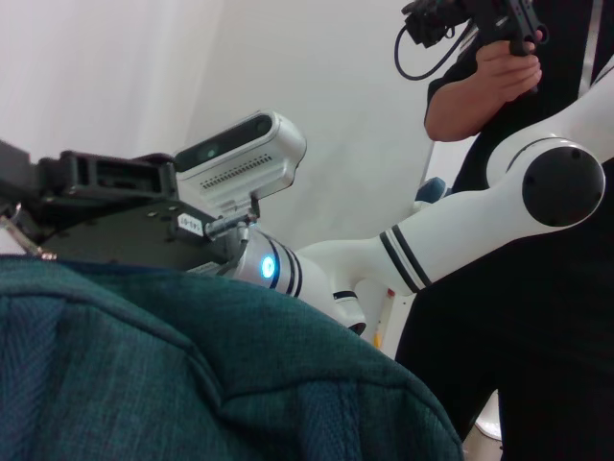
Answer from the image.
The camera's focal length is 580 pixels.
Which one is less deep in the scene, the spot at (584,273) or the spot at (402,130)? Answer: spot at (584,273)
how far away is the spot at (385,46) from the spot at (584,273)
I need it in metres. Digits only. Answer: 0.80
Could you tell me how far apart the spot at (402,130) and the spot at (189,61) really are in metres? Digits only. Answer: 0.54
